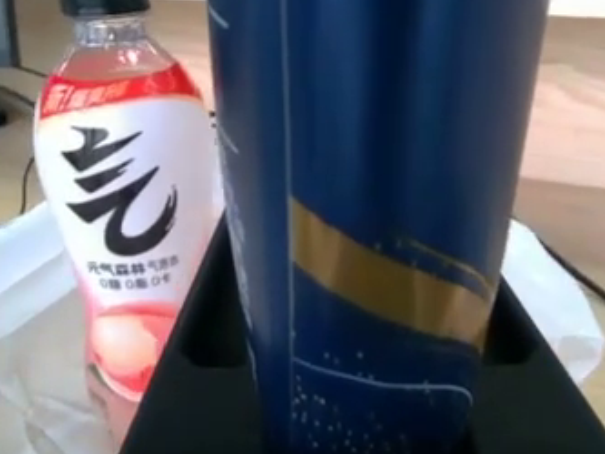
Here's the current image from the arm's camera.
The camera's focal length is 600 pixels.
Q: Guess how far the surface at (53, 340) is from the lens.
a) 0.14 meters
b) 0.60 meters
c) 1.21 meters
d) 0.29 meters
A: d)
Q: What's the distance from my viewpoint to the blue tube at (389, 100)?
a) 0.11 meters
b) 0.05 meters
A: b)
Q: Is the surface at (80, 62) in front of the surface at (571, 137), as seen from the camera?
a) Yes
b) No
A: a)
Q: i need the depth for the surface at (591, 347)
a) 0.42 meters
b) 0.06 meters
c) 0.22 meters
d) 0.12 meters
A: c)
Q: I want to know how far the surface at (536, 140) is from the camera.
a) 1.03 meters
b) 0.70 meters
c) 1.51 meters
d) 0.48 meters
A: d)
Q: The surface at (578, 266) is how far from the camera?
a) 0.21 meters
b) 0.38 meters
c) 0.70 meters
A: b)
